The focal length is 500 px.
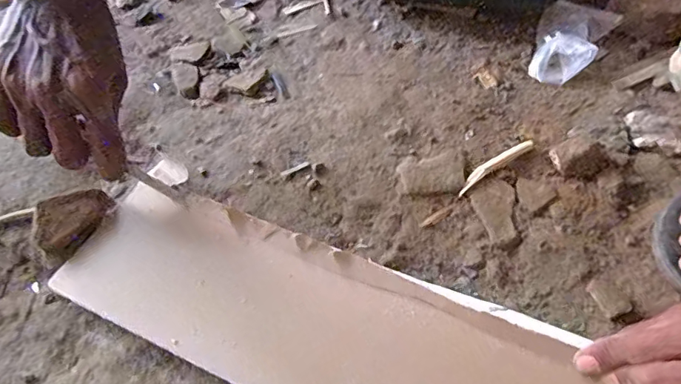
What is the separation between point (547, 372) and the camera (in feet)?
1.03

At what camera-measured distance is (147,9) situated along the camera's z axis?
23.55 inches

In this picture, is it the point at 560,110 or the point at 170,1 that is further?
the point at 170,1

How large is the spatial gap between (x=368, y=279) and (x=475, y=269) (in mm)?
92

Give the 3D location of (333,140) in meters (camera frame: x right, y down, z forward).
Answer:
(-0.007, -0.048, 0.461)

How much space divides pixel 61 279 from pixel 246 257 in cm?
13.3

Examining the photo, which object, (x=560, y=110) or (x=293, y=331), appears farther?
(x=560, y=110)

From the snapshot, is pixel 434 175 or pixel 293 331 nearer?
pixel 293 331

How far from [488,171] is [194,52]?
13.22 inches

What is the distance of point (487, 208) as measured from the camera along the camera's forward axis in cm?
42.0

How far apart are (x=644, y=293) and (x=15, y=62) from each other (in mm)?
474

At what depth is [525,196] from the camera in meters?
0.43

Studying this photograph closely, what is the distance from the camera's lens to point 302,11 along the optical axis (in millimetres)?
590

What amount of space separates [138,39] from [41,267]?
11.55 inches

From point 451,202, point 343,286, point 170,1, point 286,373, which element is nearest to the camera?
point 286,373

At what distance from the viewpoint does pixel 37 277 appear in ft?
1.22

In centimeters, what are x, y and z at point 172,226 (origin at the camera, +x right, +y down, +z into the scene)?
(-13.2, 2.7, 39.1)

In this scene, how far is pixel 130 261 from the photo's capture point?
0.37 meters

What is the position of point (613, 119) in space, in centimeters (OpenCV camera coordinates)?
(26.0, -6.9, 47.4)

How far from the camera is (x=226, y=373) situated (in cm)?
32.0

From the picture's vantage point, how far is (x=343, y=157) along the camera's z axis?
449mm

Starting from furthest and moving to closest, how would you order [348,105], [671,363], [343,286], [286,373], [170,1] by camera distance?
1. [170,1]
2. [348,105]
3. [343,286]
4. [286,373]
5. [671,363]

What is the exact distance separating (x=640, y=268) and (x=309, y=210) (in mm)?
265
